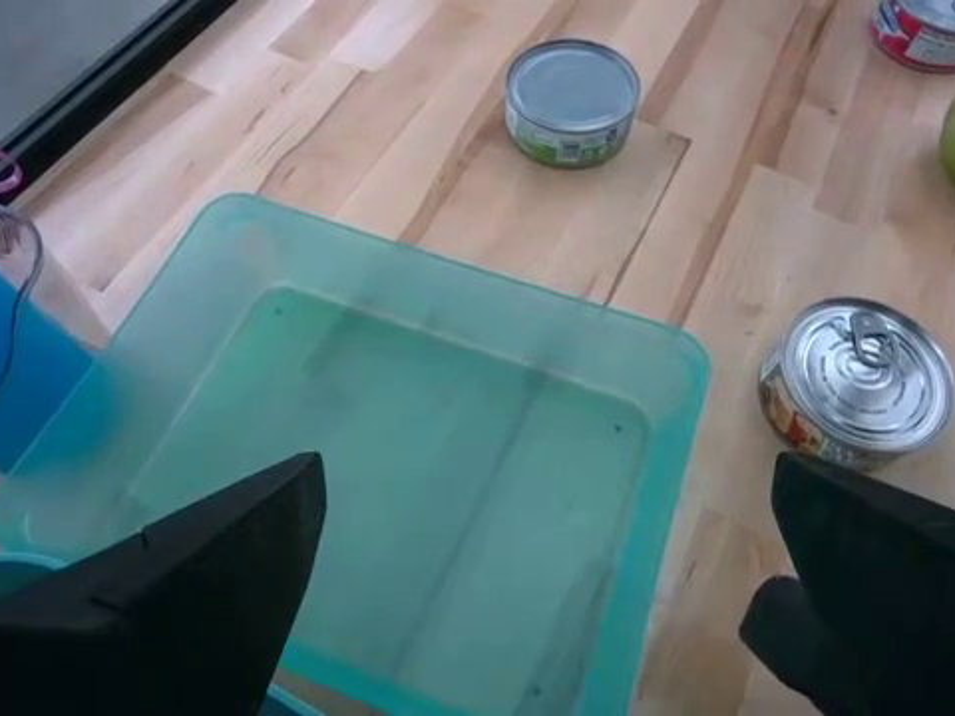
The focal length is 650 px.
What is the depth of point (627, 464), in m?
0.329
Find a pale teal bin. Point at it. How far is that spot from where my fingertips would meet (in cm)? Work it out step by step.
Where the fingertips would meet: at (555, 476), depth: about 11.0 cm
Pale teal bin: at (492, 400), depth: about 34.4 cm
Forward = object depth - fingertip depth = 34.4 - 11.0 = 23.4 cm
Right of the fingertips: about -1.2 cm
Down from the fingertips: about 0.0 cm
Distance = sqrt(forward^2 + right^2 + down^2) = sqrt(23.4^2 + (-1.2)^2 + 0.0^2) = 23.4 cm
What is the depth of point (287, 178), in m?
0.412
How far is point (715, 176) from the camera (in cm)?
41.8
